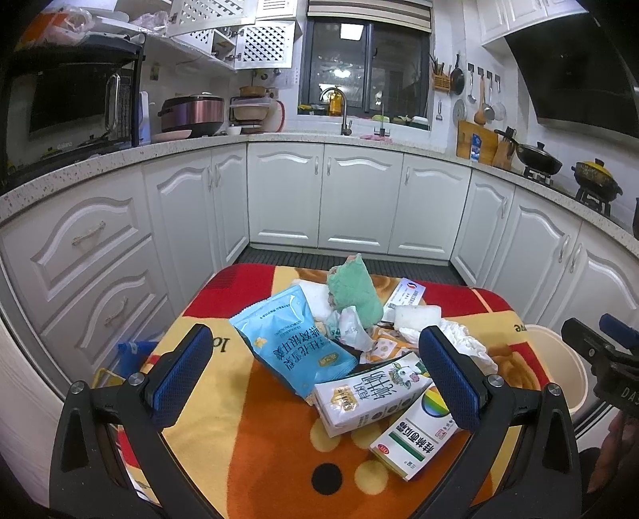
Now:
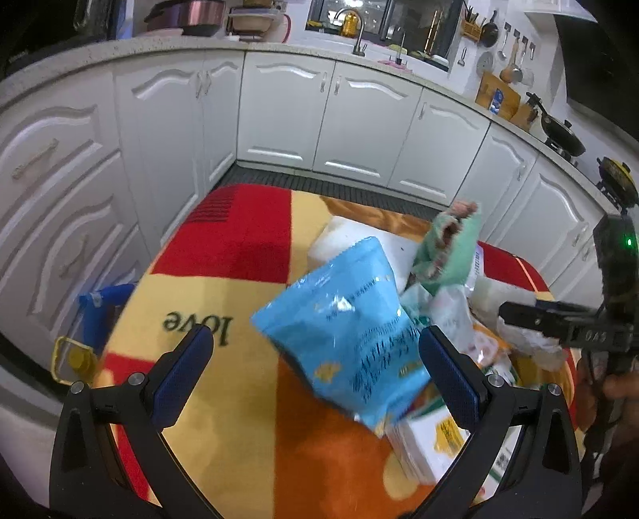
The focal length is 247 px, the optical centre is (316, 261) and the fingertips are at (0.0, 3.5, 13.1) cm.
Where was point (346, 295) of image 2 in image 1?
[273, 309]
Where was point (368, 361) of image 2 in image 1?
[288, 345]
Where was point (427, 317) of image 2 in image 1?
[338, 328]
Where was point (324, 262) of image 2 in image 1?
[271, 298]
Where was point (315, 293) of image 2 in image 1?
[259, 309]
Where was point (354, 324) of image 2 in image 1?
[275, 322]
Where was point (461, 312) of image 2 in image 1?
[355, 322]
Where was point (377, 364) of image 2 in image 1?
[297, 350]
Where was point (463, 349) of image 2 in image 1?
[361, 347]
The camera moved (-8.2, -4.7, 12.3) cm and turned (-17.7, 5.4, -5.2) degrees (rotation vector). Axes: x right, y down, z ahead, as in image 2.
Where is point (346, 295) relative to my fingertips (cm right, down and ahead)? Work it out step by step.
Same point in image 1: (273, 309)
Lens distortion: small
Corrected for the turn = (273, 309) rotated by (17.7, -5.4, 5.2) degrees = (248, 227)
Disparity in x = 248 − 346 = -98 px
Pixels from centre = 248 − 316 = -68 px
Depth = (focal length × move right − pixels from centre × move ahead) / disparity = (247 × (-8.2) − (-68) × 12.3) / (-98) = (-2025.4 − (-836.4)) / (-98) = -1189 / (-98) = 12.1 cm
Right of the camera = (x − centre x) × depth / focal length = (346 − 316) × 12.1 / 247 = 1.5 cm
Down from the camera = (y − centre y) × depth / focal length = (295 − 261) × 12.1 / 247 = 1.7 cm
From the fingertips = (right, down, depth) − fingertips = (1.5, 1.7, 12.1) − (0.0, 3.5, 13.1) = (1.5, -1.8, -1.0) cm
Between the fingers? no
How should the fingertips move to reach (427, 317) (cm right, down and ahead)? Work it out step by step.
Same point in image 1: (338, 328)
Lens distortion: too large to triangulate
Depth by eye ≈ 15.7 cm
Right of the camera ≈ 7.7 cm
Down from the camera ≈ 3.9 cm
From the fingertips = (right, down, depth) − fingertips = (7.7, 3.9, 15.7) − (0.0, 3.5, 13.1) = (7.7, 0.4, 2.6) cm
Between the fingers? no
